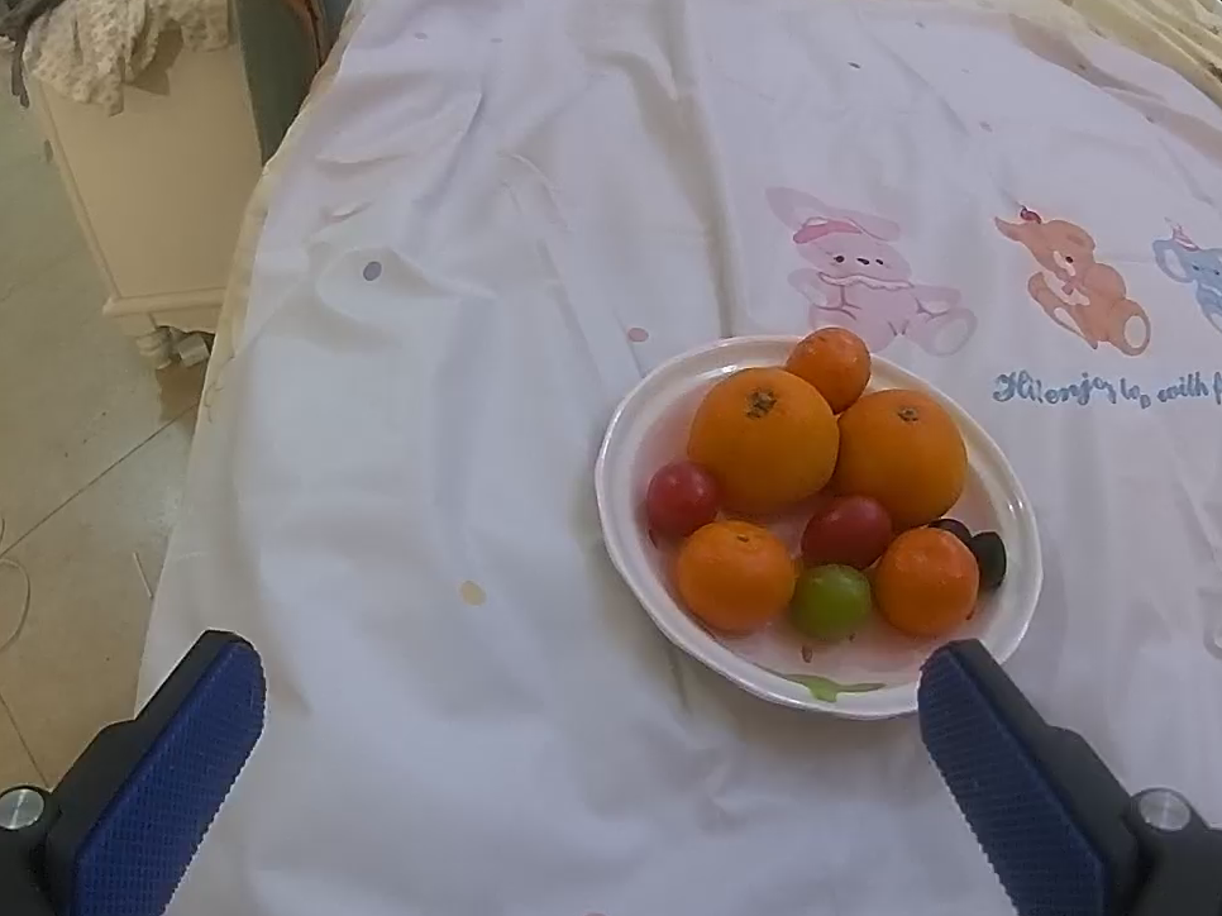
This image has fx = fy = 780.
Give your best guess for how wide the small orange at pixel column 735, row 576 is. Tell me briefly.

About 44 mm.

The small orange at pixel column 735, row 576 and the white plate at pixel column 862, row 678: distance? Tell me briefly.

I get 67 mm.

